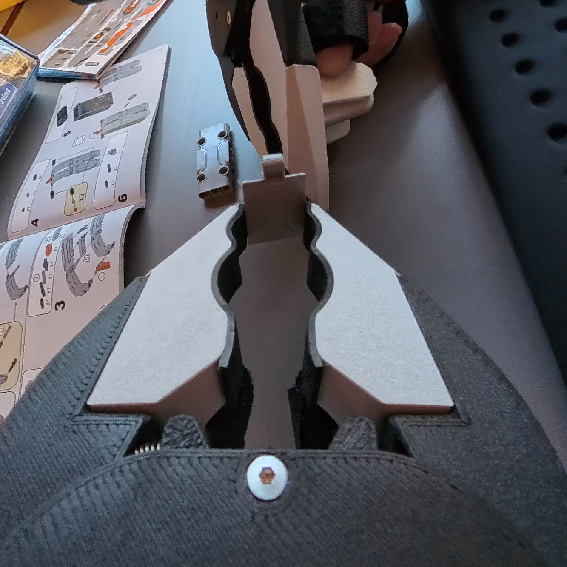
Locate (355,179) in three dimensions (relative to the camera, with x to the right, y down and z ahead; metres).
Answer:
(0.040, -0.061, 0.188)

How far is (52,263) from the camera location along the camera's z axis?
215 millimetres

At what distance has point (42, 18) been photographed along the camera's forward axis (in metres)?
0.411

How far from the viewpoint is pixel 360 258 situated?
10.1 centimetres

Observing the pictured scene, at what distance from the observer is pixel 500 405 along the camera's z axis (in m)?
0.068

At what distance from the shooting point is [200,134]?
9.03 inches

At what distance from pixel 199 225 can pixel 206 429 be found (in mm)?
114

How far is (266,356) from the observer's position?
0.172m

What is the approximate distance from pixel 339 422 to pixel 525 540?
0.119 feet

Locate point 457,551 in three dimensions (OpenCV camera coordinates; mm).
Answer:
(22, 33, 49)

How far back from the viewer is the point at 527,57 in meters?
0.156

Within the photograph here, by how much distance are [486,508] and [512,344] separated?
0.364ft

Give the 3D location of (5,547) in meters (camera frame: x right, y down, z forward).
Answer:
(-0.036, 0.033, 0.048)

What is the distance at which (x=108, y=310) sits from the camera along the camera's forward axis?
0.085m

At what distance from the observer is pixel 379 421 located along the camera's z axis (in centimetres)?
6.8
